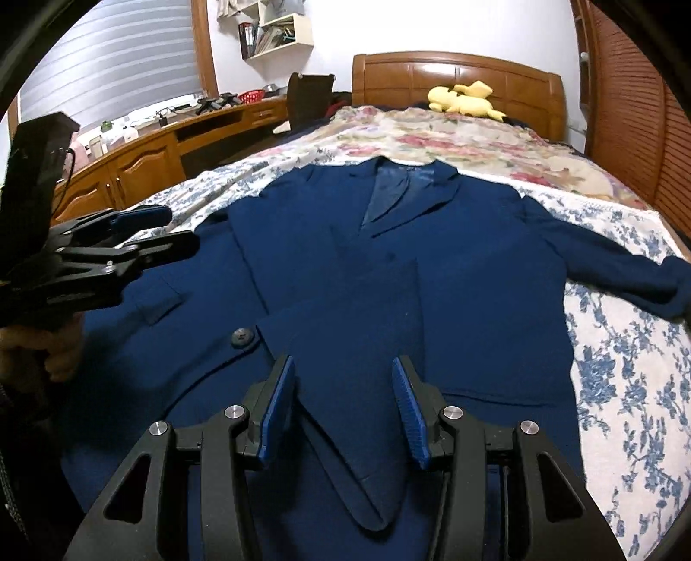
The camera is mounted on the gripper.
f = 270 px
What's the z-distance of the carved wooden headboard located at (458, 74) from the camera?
approx. 114.0 cm

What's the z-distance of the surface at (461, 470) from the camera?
approx. 5.6 cm

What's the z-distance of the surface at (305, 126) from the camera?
approx. 123.6 cm

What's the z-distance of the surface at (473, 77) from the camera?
approx. 110.7 cm

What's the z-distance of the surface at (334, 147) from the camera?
approx. 89.9 cm

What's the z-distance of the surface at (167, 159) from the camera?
approx. 94.5 cm

